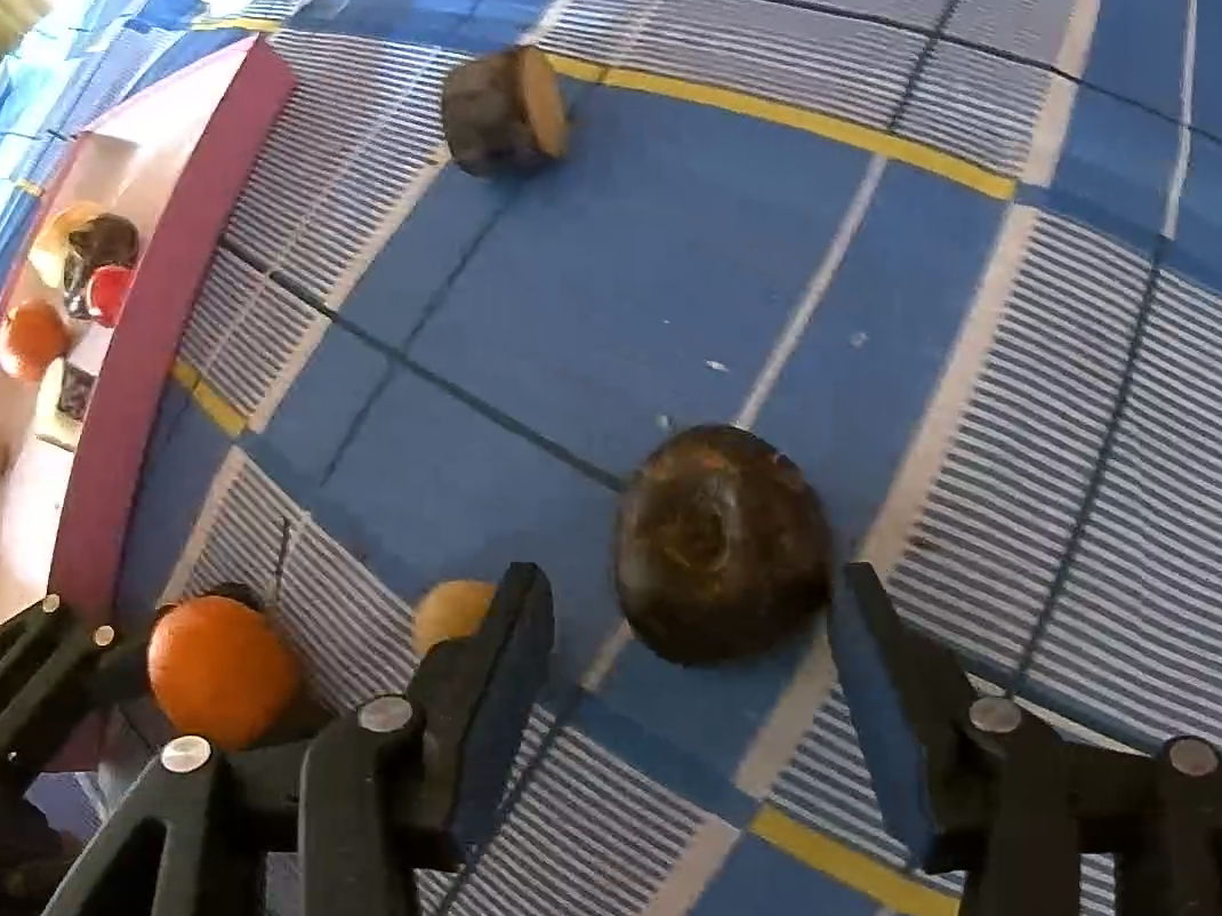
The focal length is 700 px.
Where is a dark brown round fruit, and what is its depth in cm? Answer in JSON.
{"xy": [718, 523], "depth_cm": 12.6}
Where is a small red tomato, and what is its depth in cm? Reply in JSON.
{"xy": [110, 281], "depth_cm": 20.7}
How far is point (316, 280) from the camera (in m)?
0.21
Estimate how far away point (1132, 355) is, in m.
0.14
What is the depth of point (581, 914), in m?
0.12
